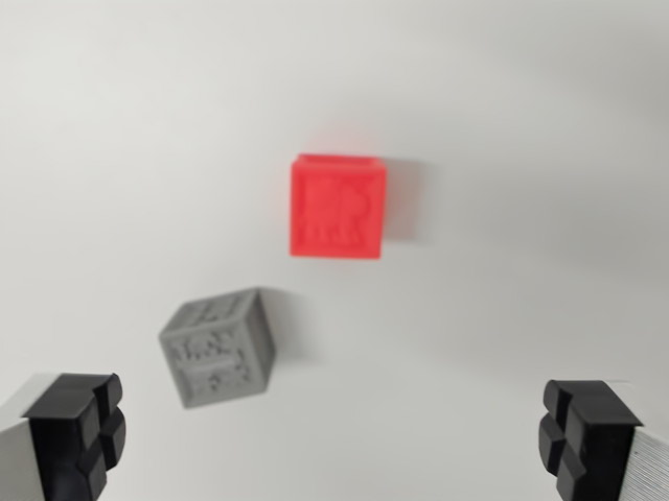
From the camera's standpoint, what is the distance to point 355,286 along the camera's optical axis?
37.0cm

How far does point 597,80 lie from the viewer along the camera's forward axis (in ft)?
1.08

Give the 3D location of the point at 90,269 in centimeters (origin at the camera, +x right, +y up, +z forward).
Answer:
(-17.5, -1.2, 36.8)

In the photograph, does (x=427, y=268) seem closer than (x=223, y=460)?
Yes

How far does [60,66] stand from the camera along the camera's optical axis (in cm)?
33.1

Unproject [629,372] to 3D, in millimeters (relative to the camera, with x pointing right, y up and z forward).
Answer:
(208, -87, 387)

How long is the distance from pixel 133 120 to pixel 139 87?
0.84 inches

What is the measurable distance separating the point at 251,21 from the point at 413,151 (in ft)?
0.42

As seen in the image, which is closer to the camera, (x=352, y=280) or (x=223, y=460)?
(x=352, y=280)

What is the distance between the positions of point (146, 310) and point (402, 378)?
0.625 feet

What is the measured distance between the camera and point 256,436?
405mm

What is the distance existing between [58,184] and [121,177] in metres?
0.04

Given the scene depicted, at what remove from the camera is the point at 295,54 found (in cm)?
32.7

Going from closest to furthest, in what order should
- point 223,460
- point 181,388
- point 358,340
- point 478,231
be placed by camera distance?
point 181,388 < point 478,231 < point 358,340 < point 223,460

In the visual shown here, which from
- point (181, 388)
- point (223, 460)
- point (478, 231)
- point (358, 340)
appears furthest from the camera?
point (223, 460)

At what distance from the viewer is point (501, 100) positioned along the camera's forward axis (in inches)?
13.14

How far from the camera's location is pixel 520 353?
1.257 ft

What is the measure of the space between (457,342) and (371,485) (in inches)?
5.39

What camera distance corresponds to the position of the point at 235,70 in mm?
330

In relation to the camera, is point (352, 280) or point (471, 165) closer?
point (471, 165)

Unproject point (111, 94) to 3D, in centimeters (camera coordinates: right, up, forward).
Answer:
(-14.5, 9.9, 33.5)

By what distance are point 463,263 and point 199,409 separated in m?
0.22

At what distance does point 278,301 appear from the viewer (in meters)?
0.37
